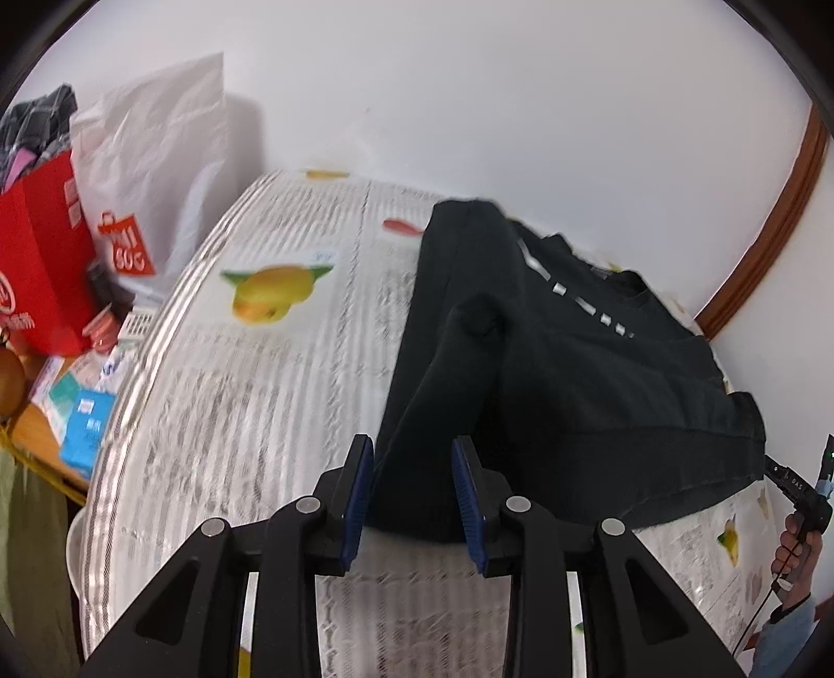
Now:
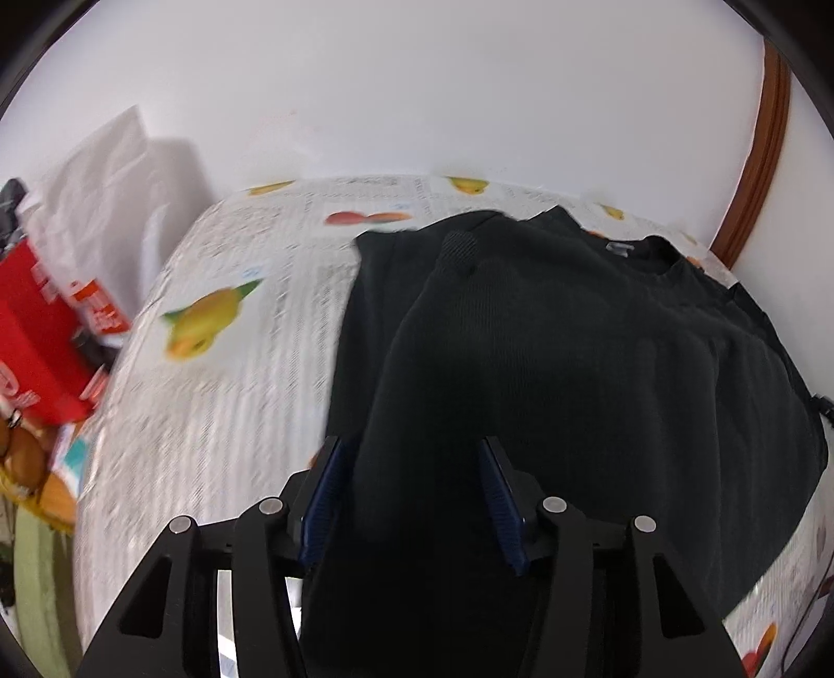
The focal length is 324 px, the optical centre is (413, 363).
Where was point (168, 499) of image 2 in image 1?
[229, 455]
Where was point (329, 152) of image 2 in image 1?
[388, 158]
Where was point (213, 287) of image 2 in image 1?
[279, 260]
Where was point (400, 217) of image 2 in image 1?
hidden
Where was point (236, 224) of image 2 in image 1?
[295, 203]
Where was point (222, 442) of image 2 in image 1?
[293, 408]
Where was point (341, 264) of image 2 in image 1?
[400, 271]
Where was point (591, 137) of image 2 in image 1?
[617, 203]
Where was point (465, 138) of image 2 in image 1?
[511, 178]
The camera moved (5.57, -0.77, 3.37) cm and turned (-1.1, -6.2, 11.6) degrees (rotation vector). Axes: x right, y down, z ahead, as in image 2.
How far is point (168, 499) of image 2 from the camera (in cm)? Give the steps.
In image 1: (229, 455)
Lens distortion: too large to triangulate
Estimated depth: about 11.7 cm
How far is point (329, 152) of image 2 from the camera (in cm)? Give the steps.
In image 1: (388, 158)
Lens distortion: too large to triangulate
Estimated depth: about 32.6 cm
